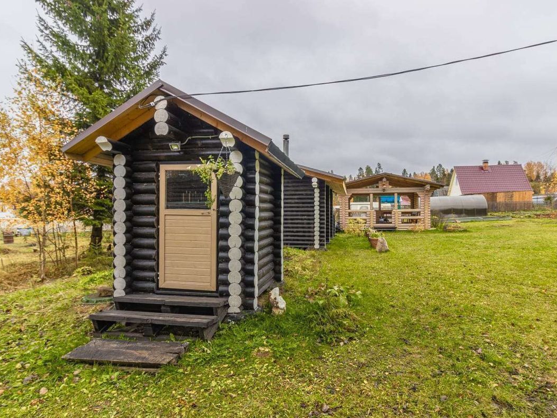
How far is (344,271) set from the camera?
769cm

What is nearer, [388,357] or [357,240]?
[388,357]

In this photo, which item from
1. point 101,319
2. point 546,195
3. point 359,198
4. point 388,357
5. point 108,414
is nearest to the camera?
point 108,414

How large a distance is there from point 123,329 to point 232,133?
3636 millimetres

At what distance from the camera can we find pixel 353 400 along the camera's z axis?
9.19ft

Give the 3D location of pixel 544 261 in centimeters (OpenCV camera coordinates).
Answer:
(798, 158, 767)

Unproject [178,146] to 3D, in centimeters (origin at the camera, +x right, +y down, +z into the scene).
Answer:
(-172, -108, 466)

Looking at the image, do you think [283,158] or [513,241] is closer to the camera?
[283,158]

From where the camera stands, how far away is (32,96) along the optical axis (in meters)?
8.13

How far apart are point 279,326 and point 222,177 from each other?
2601mm

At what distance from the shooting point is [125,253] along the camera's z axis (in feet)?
15.7

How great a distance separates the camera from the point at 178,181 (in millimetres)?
4811

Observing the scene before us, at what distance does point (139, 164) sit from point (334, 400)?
4.69 m

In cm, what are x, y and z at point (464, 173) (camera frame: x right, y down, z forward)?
(2240, -424, 3113)

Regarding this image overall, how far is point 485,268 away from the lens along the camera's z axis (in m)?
7.46

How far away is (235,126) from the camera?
4227 mm

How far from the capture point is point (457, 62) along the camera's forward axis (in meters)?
4.05

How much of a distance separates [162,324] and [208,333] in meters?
0.72

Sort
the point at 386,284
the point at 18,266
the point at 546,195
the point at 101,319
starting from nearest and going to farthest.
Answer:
the point at 101,319
the point at 386,284
the point at 18,266
the point at 546,195

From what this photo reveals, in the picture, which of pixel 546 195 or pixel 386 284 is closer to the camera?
pixel 386 284

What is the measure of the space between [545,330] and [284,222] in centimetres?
922

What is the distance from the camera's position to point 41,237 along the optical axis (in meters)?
8.66

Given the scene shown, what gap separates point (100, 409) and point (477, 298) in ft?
21.3
